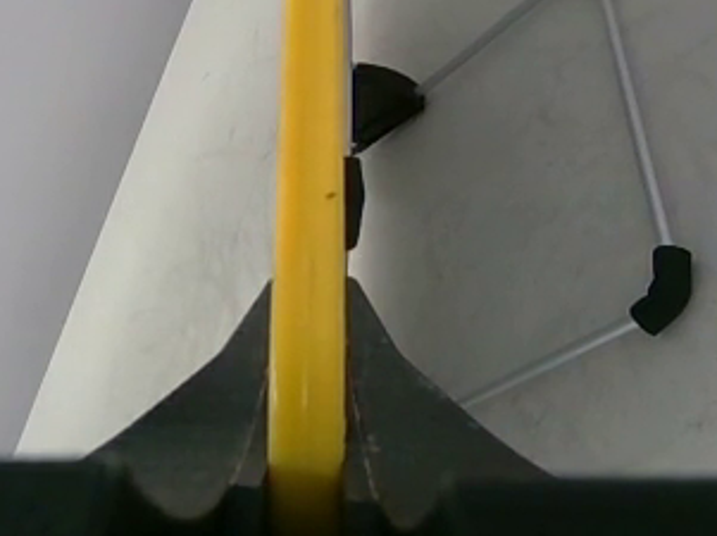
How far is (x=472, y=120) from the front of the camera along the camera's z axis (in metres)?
0.383

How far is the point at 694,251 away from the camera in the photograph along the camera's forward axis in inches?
10.79

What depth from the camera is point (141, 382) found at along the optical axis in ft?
1.934

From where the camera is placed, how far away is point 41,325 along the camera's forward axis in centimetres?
79.7

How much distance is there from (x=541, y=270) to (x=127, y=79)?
55.6 centimetres

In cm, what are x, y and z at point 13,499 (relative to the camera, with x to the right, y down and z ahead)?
(-1.2, 0.8, 3.3)

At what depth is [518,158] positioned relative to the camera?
35.2 centimetres

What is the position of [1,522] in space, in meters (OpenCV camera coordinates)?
(-0.012, 0.009, 0.032)

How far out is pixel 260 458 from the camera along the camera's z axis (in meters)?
0.082

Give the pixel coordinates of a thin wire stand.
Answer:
[639,139]

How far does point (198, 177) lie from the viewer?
0.618m

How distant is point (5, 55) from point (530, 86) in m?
0.525

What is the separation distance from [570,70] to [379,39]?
0.154 m

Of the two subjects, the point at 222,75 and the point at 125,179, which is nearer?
the point at 222,75

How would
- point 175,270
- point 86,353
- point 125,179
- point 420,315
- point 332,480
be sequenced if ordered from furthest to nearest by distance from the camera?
point 125,179 → point 86,353 → point 175,270 → point 420,315 → point 332,480

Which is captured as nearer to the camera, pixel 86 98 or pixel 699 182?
pixel 699 182

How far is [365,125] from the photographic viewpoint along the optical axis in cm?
43.5
